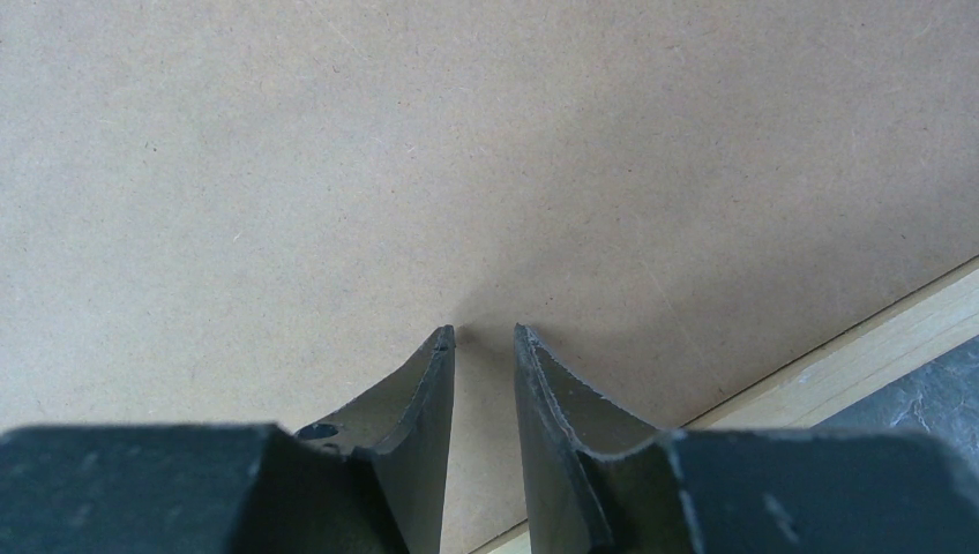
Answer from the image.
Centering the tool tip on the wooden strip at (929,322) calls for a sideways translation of 5 inches right.
